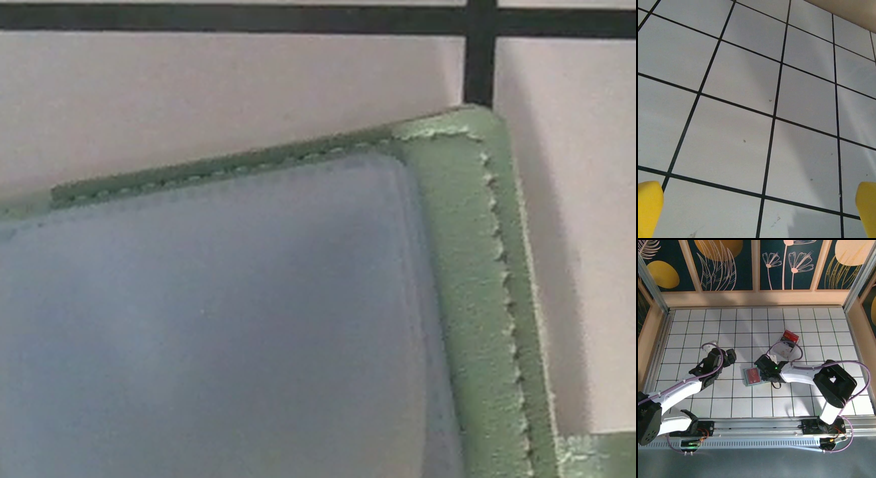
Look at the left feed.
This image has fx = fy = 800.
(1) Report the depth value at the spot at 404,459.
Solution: That's 10.0 centimeters.
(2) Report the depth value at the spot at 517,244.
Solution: That's 10.3 centimeters.
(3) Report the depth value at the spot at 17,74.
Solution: That's 11.1 centimeters.
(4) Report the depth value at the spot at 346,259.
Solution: That's 10.4 centimeters.
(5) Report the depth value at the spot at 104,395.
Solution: That's 10.4 centimeters.
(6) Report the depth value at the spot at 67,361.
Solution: That's 10.5 centimeters.
